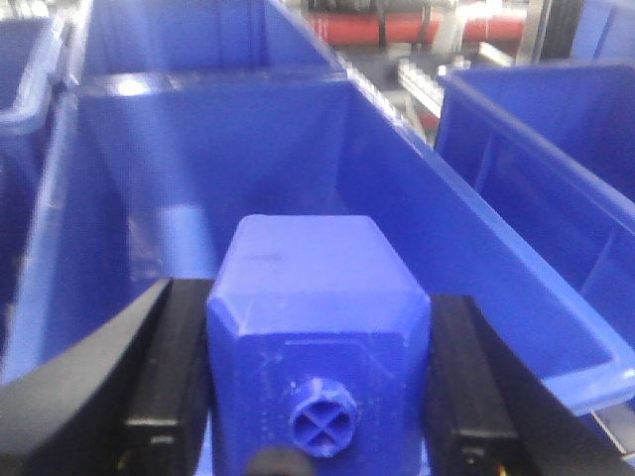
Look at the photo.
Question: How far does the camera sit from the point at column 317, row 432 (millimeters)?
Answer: 87mm.

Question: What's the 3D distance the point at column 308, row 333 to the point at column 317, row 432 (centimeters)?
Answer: 1.7cm.

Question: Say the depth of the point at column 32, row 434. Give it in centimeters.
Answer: 6.1cm.

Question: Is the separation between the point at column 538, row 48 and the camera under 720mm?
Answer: Nope.

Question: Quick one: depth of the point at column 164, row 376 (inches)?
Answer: 3.4in.

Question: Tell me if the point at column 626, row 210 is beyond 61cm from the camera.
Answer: Nope.

